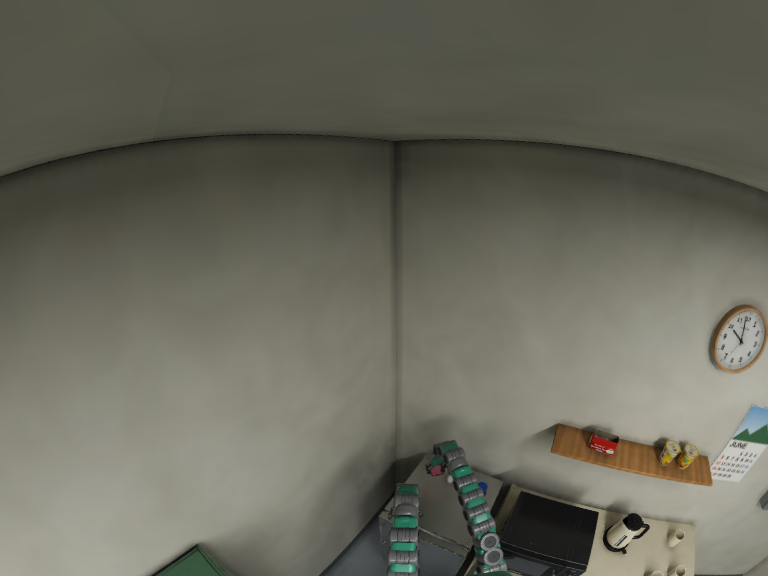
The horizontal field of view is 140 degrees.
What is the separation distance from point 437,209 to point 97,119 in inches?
49.98

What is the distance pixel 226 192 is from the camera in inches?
29.82

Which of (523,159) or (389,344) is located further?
(389,344)

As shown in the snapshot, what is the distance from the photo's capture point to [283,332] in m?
1.042

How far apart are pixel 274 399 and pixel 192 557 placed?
2.448ft

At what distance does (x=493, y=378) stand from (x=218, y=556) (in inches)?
60.76

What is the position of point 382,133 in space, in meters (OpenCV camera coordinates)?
(-0.005, -0.555, 1.041)

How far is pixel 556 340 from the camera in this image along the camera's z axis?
4.003 ft

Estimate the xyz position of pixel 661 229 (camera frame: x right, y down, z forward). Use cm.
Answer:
(102.7, -21.7, 83.3)

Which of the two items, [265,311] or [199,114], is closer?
[199,114]

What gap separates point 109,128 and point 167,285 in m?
0.436

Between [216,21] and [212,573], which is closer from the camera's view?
[216,21]

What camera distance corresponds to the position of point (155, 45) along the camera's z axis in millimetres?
149

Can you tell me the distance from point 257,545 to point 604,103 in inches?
74.29

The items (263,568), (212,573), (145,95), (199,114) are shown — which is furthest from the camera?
(263,568)

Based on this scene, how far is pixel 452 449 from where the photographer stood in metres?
1.322

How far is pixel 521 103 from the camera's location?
0.446 meters

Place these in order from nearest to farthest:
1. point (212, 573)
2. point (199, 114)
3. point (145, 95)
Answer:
point (145, 95)
point (199, 114)
point (212, 573)

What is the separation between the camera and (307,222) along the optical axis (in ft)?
3.402

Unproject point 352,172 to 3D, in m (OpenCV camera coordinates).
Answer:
(-0.123, -0.451, 1.170)

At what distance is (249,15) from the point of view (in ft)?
0.494

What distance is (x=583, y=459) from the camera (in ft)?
3.534

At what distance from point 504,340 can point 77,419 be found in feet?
5.233
